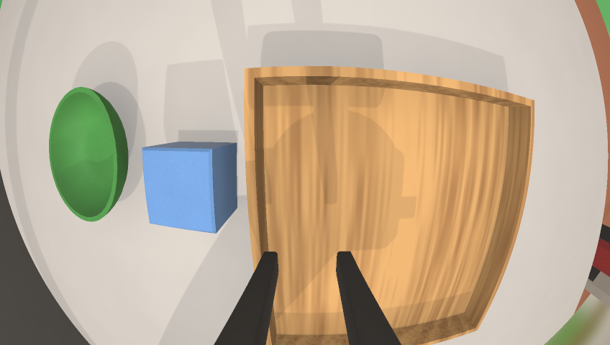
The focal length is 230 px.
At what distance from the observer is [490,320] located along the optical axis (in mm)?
146

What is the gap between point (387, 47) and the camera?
0.106 metres

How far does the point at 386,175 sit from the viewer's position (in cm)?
11.6

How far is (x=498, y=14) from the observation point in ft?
0.315

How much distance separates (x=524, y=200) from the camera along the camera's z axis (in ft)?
0.320

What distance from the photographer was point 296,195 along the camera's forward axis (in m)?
0.118

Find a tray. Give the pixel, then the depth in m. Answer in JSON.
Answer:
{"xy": [383, 195], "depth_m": 0.118}

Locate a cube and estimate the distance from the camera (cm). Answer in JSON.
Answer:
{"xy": [190, 184], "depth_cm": 8.5}

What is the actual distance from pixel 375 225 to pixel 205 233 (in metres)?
0.098

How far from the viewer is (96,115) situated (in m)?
0.107

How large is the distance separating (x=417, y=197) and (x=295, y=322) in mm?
112

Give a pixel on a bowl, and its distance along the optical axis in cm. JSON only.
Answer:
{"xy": [88, 153], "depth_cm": 11.4}

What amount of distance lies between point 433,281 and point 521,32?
0.193m

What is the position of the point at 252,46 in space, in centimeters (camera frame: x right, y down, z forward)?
(-2.7, -6.5, 10.7)

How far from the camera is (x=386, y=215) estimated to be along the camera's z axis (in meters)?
0.120

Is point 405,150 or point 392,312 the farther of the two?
point 392,312

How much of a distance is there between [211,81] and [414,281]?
0.170 m

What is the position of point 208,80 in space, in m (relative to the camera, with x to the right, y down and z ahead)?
(-0.051, -0.048, 0.110)
